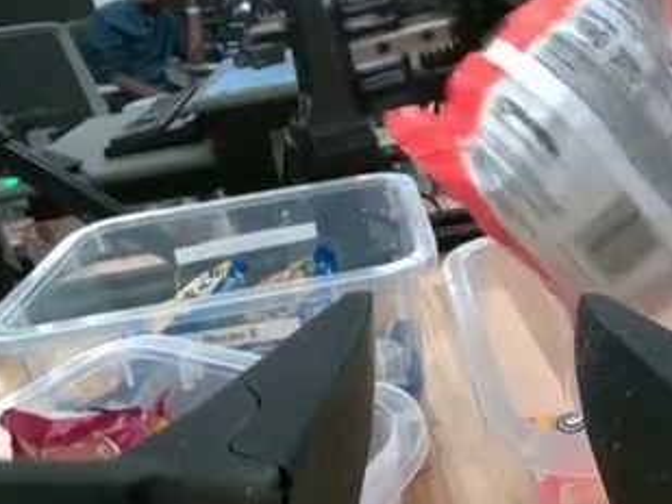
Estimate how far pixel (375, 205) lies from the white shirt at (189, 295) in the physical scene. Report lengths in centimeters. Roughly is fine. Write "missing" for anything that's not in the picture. missing
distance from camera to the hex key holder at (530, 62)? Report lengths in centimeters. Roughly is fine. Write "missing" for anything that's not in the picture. missing
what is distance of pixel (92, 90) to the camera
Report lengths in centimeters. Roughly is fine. I'd estimate 264 centimetres.
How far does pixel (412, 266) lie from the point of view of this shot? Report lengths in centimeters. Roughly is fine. About 37 centimetres from the camera.
